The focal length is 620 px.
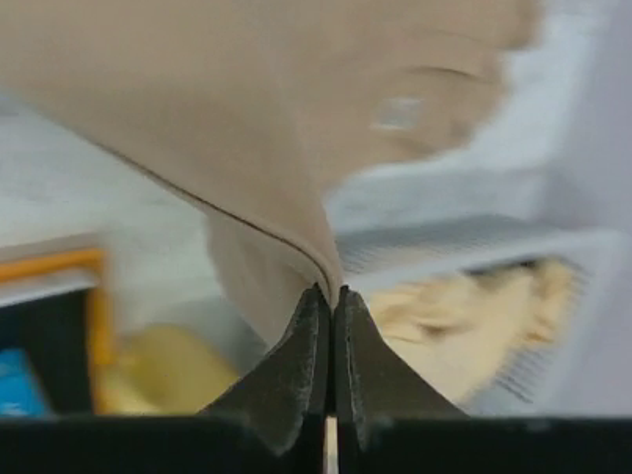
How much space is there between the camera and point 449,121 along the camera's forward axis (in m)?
0.434

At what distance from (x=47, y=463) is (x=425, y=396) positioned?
6.2cm

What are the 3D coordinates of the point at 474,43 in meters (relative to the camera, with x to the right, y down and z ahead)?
(0.108, -0.131, 0.409)

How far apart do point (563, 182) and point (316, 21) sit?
1.078 feet

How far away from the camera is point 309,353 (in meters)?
0.105

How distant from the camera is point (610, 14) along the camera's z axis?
0.480 meters

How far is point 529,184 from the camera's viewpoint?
534 mm

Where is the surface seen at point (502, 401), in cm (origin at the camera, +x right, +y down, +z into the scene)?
(18.7, 16.4, 60.8)

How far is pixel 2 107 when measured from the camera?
29.5 cm

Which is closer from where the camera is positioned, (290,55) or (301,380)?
(301,380)

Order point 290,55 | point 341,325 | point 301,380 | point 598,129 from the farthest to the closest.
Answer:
1. point 598,129
2. point 290,55
3. point 341,325
4. point 301,380

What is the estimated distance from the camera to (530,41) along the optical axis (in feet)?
1.438

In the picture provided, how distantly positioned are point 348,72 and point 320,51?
0.026 m

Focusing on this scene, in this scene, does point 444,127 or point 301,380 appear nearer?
point 301,380

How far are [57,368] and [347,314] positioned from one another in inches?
10.90

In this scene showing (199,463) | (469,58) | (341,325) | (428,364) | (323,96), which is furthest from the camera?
(428,364)

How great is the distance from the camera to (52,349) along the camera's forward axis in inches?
13.65

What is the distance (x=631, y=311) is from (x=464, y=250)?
0.216 meters

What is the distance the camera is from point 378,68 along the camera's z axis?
0.378m

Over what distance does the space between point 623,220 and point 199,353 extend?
1.320 ft

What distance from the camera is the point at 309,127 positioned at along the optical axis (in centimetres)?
37.3

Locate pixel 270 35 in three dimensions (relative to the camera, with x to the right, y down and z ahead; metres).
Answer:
(-0.024, -0.107, 0.325)

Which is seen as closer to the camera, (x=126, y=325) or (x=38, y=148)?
(x=38, y=148)
